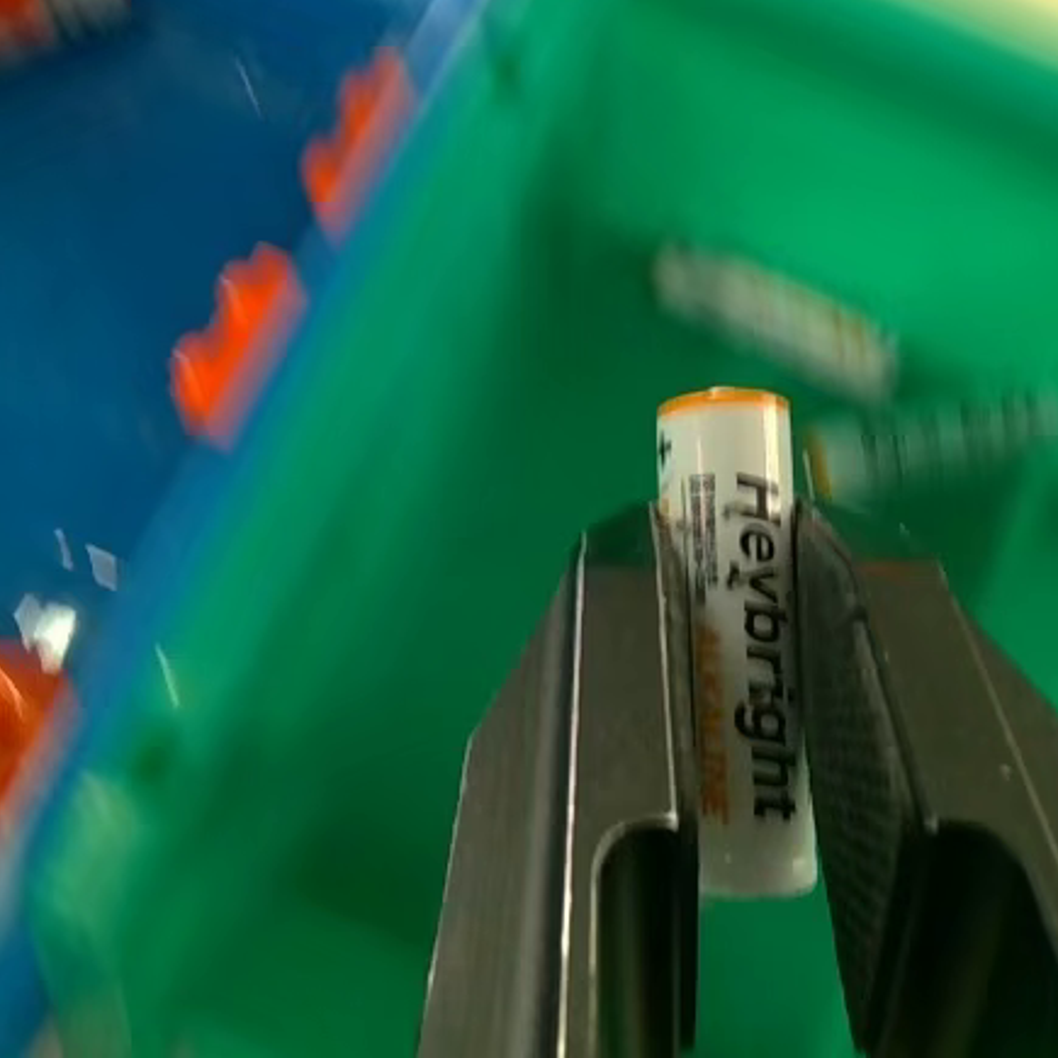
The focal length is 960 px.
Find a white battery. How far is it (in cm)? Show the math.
Location: (735, 618)
Opposite edges: (721, 390), (748, 895)
Size in pixels = sqrt((748 - 721)**2 + (895 - 390)**2) = 506 px
Physical size ~ 4.8 cm
Distance = focal length * physical size / size in pixels = 960 * 4.8 / 506 = 9.1 cm
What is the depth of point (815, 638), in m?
0.08
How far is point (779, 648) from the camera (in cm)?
8.8
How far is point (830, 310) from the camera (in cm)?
17.7
